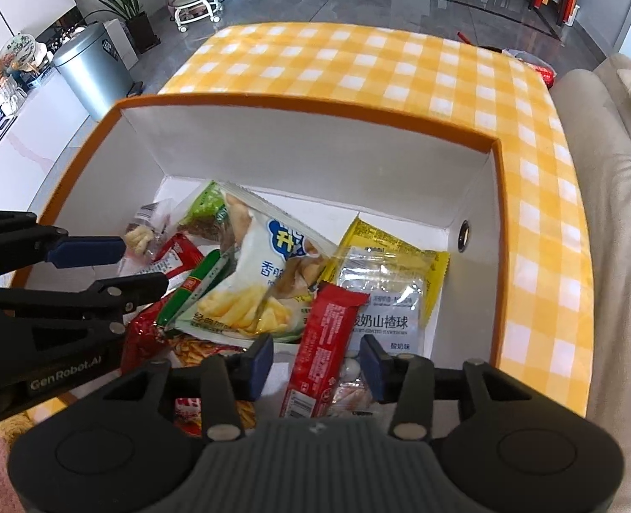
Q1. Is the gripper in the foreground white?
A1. No, the gripper is black.

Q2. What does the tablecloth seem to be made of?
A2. Woven fabric

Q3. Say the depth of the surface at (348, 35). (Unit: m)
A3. 0.387 m

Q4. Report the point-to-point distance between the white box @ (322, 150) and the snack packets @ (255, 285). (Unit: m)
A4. 0.095 m

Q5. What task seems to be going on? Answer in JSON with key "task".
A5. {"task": "picking up snack packets from a box"}

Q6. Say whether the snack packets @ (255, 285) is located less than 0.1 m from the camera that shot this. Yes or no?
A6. No

